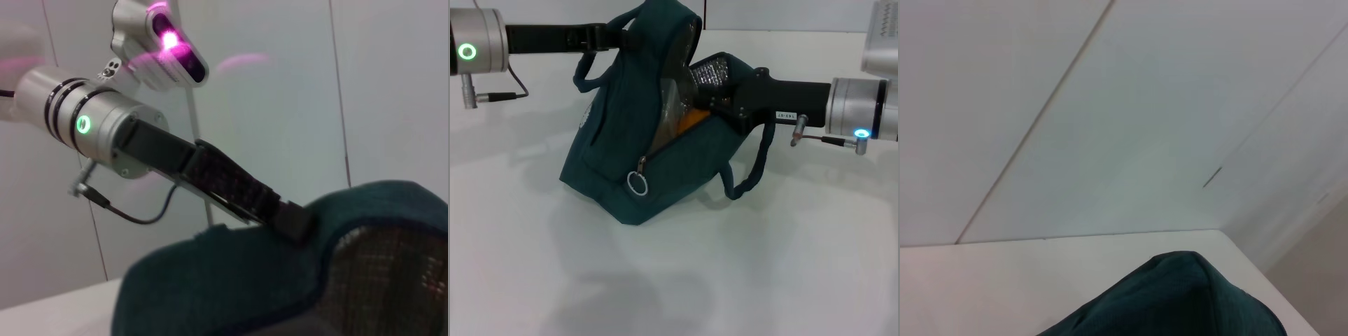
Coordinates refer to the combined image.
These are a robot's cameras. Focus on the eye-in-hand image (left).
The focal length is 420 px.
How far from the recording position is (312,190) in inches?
27.94

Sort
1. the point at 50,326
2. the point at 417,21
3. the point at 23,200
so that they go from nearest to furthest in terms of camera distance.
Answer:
the point at 417,21 < the point at 50,326 < the point at 23,200

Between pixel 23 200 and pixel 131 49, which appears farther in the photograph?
pixel 23 200

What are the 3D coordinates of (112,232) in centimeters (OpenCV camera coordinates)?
(-40.3, 21.7, 147.4)

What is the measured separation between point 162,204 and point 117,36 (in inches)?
46.63

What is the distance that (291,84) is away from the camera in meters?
0.70

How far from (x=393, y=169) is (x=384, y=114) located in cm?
6.9

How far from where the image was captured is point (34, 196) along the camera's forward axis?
1.39 meters

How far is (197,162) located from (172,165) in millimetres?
21

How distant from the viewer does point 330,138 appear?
63.1 cm

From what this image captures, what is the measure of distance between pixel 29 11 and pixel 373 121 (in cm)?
114.7

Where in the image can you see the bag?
(231,279)

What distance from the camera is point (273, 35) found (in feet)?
2.37

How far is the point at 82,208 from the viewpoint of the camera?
1.43 metres

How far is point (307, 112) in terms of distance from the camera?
2.217 ft

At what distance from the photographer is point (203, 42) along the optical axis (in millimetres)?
1050

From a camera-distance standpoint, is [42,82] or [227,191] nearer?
[227,191]

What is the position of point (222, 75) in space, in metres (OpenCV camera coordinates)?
(-0.013, -0.216, 0.980)
